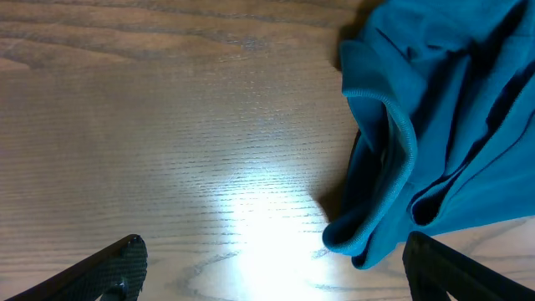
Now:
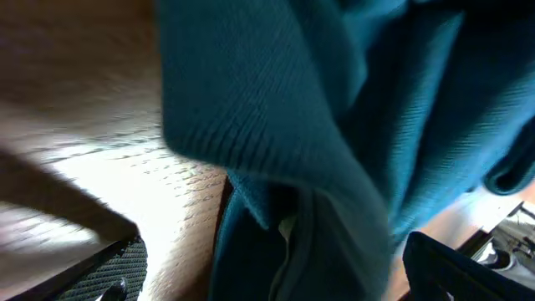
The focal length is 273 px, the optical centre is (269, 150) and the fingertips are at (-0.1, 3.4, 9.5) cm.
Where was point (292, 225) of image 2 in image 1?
[385, 153]
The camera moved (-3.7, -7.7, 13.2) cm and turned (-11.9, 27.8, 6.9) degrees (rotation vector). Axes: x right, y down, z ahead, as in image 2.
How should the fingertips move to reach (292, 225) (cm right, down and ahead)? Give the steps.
Same point in image 1: (385, 153)
Lens distortion: small
With the camera's turn undone = (385, 153) rotated by (11.9, -27.8, -6.9) degrees = (243, 91)
Parallax in y = 91 − 225 = -134 px
Pixels from centre = 91 − 150 = -59 px
Depth = (focal length × move down − pixels from centre × move ahead) / parallax = (273 × (-7.7) − (-59) × 13.2) / (-134) = (-2102.1 − (-778.8)) / (-134) = -1323.3 / (-134) = 9.9 cm
Right of the camera = (x − centre x) × depth / focal length = (292 − 269) × 9.9 / 273 = 0.8 cm
Down from the camera = (y − centre y) × depth / focal length = (225 − 150) × 9.9 / 273 = 2.7 cm
From the fingertips = (right, down, depth) − fingertips = (0.8, 2.7, 9.9) − (-0.1, 3.4, 9.5) = (0.9, -0.7, 0.4) cm
Would closing now pinch that exact spot? maybe
